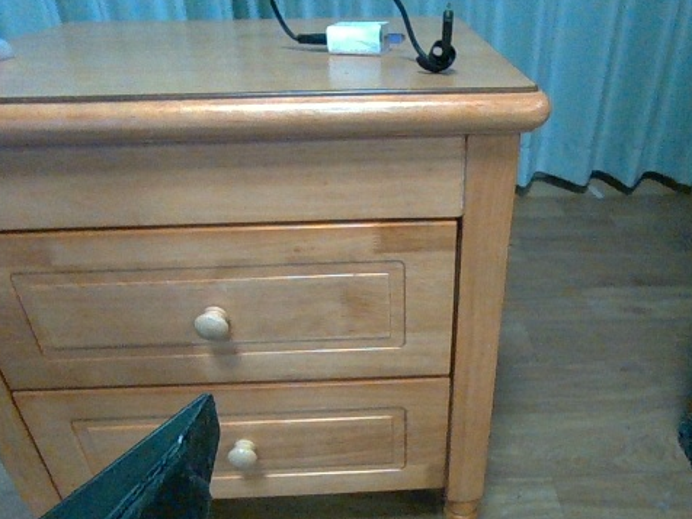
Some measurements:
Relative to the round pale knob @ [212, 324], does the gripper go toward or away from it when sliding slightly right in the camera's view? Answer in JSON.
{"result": "away from"}
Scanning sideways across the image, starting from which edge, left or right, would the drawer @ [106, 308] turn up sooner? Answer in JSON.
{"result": "left"}
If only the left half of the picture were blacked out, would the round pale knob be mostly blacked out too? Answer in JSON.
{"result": "yes"}
